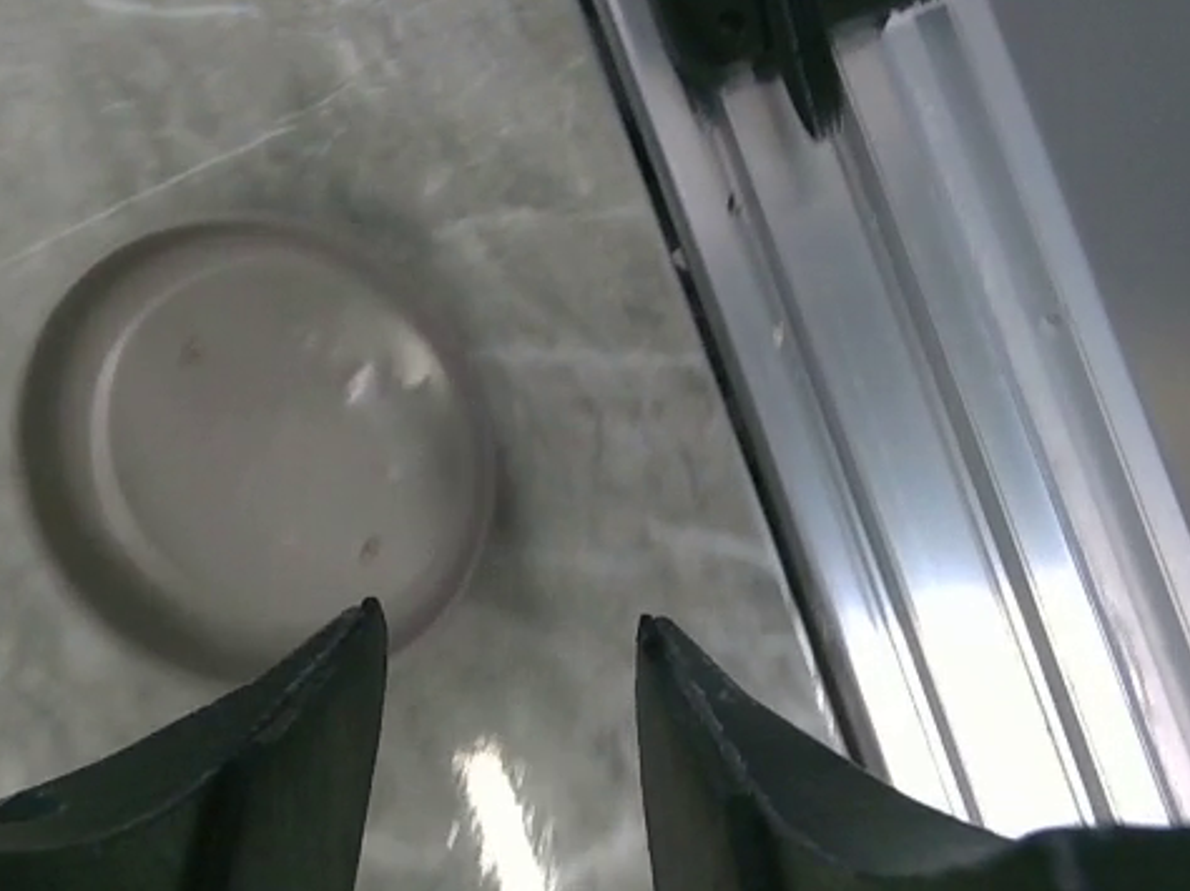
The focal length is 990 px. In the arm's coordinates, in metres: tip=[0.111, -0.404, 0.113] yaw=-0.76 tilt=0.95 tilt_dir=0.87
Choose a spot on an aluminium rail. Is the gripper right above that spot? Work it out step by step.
Aluminium rail: pixel (957, 483)
Going straight down, the gripper lands at: (563, 607)
Offset right in the image ≈ 0.096 m
Offset up in the image ≈ 0.031 m
Image right, in the arm's axes = (cos(yaw), sin(yaw)) = (cos(-0.76), sin(-0.76)) = (0.725, -0.689)
Image up, in the arm's axes = (-sin(yaw), cos(yaw)) = (0.689, 0.725)
Move = offset right × image right + offset up × image up = 0.096 × (0.725, -0.689) + 0.031 × (0.689, 0.725) = (0.091, -0.044) m
Target = tip + move = (0.111, -0.404) + (0.091, -0.044) = (0.202, -0.448) m
Distance to move = √(0.091² + (-0.044)²) = 0.101 m
Lined up (within 0.02 m)? 0.101 ≥ 0.02, so no
